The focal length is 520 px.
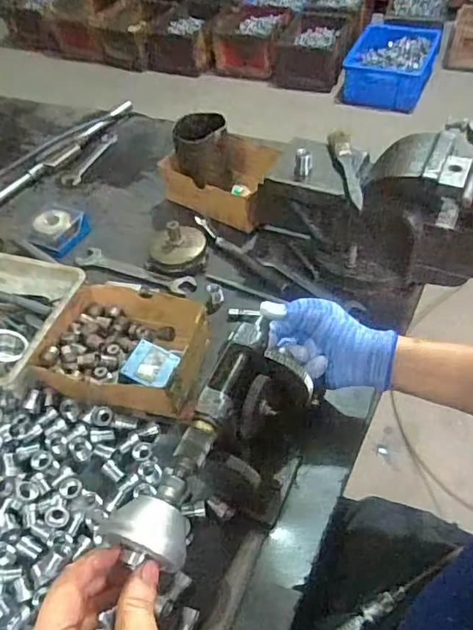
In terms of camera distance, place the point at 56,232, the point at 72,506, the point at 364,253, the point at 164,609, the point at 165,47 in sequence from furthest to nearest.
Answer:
the point at 165,47 → the point at 56,232 → the point at 364,253 → the point at 72,506 → the point at 164,609

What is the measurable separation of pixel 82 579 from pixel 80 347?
1.183 feet

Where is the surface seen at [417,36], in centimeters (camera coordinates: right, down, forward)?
(78.3, -116.6, 244.7)

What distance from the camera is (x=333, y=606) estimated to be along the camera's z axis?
51.5 centimetres

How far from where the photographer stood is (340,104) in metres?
2.433

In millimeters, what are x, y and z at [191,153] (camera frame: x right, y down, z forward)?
(-61, -214, 772)

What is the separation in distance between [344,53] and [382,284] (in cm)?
207.7

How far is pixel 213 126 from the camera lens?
795 mm

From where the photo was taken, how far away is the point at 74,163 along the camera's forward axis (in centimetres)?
91.9

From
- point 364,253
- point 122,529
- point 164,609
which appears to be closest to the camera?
point 122,529

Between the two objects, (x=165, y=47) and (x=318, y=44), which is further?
(x=165, y=47)

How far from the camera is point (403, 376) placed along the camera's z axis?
0.495 meters

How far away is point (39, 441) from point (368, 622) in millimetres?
387

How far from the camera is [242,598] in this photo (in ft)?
1.348

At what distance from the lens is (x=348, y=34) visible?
2.515 meters

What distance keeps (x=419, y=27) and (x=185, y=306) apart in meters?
2.440

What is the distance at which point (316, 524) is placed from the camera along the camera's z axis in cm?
46.4

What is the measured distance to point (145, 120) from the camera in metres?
1.005

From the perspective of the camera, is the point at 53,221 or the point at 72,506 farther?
the point at 53,221

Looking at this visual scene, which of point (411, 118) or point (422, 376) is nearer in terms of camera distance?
point (422, 376)

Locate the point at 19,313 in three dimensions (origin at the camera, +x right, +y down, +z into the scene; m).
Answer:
(-0.262, 0.004, 0.657)

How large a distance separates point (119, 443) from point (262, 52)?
2.292 metres

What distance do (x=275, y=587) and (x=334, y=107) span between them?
2343mm
